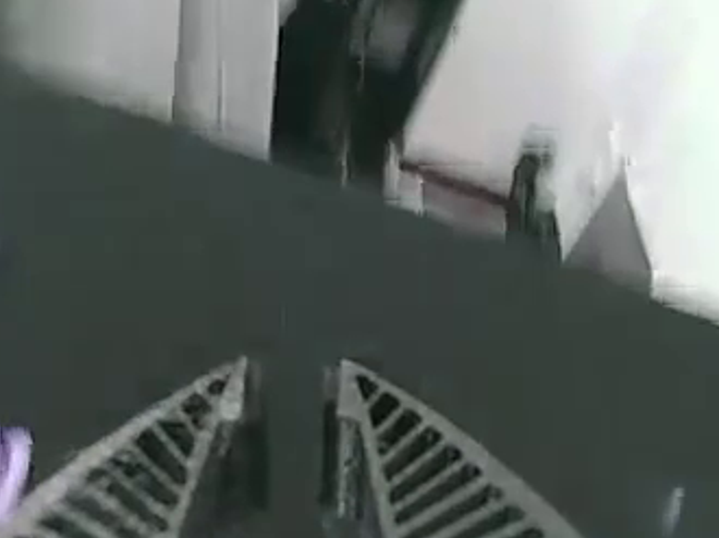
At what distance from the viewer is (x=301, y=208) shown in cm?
47.0

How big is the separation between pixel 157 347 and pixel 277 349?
0.05m

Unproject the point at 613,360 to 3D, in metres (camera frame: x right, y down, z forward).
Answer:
(0.112, 0.040, 0.442)

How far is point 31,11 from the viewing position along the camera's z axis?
0.68 m

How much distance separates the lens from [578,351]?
0.44 metres

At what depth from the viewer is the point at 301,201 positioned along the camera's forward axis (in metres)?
0.47

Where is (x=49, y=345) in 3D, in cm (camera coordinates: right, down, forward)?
(-11.5, 2.8, 36.8)

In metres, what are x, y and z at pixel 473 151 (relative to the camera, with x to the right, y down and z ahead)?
(0.195, -0.201, 1.684)

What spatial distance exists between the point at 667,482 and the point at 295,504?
15.1 centimetres

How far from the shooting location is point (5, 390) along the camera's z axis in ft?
1.14

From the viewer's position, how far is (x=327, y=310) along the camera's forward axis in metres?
0.42

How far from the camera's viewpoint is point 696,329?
0.47 meters

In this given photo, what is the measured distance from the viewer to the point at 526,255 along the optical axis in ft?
1.59

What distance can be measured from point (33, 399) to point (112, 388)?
0.090ft

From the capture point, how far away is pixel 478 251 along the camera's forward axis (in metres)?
0.48

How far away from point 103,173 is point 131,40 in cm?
25.7

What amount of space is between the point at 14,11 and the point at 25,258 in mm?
348

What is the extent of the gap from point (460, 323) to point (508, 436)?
6.2 cm
